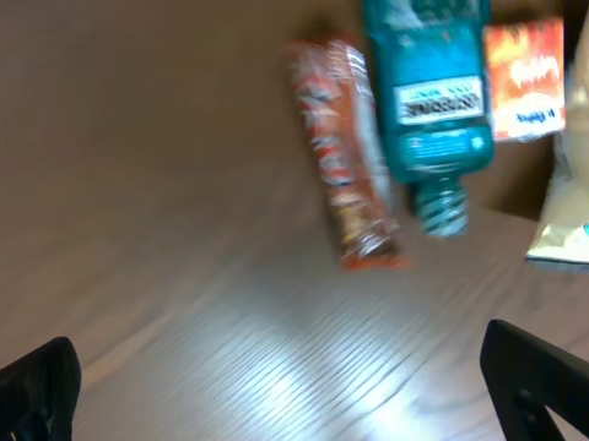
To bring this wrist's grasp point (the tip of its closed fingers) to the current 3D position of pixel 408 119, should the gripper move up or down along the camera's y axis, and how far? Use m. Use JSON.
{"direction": "up", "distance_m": 0.102}

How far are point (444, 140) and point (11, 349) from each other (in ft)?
1.18

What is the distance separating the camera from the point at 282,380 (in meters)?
0.33

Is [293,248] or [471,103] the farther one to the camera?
[293,248]

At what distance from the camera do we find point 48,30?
0.874ft

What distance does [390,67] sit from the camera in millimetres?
268

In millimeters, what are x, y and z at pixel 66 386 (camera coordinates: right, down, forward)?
(-53, 38, 88)

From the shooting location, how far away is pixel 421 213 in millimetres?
293

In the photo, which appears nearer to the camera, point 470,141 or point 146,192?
point 470,141

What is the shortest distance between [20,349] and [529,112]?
0.42 m

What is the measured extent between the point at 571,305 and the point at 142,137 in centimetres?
37.5

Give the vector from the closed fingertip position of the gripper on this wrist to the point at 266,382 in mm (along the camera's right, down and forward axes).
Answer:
(-17, 100, 233)

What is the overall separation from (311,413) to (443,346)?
12.5 centimetres

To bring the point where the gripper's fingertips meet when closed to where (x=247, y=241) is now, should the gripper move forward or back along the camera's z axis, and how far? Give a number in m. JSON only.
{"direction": "forward", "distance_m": 0.213}

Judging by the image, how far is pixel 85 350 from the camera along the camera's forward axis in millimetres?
306

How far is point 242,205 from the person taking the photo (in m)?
0.30

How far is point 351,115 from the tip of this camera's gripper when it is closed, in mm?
213

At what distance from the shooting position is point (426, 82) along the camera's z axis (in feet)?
0.88

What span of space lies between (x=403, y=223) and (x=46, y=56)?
0.29 m

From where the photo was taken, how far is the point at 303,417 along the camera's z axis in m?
0.34

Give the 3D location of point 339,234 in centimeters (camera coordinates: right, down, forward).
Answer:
(3.4, 1.1, 31.5)

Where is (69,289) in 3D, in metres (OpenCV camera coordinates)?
(-0.175, 0.054, 0.297)

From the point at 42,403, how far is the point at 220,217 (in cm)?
22.7

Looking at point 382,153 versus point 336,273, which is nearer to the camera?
point 382,153

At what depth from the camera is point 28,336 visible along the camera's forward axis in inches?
11.77
